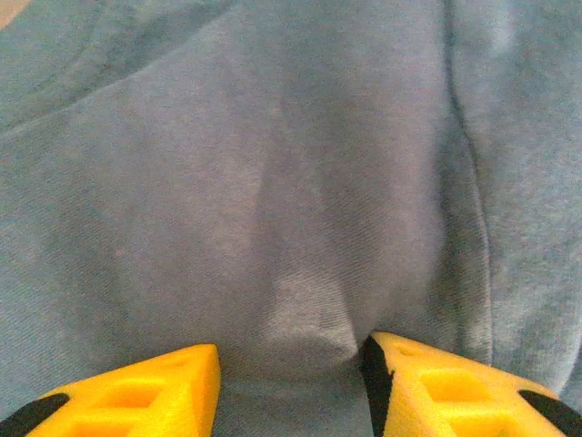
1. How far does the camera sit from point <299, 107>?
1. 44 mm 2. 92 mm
2.
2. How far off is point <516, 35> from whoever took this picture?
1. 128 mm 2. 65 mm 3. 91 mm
3.
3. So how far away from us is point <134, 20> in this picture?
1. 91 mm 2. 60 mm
1.
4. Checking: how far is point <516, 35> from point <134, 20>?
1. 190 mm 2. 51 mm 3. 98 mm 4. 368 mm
3.
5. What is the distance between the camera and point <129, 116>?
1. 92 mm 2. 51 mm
1.
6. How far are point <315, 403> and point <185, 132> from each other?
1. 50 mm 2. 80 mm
2.
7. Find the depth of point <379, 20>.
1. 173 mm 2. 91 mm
2.
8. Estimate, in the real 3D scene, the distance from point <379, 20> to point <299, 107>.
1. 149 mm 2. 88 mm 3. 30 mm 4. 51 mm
3.
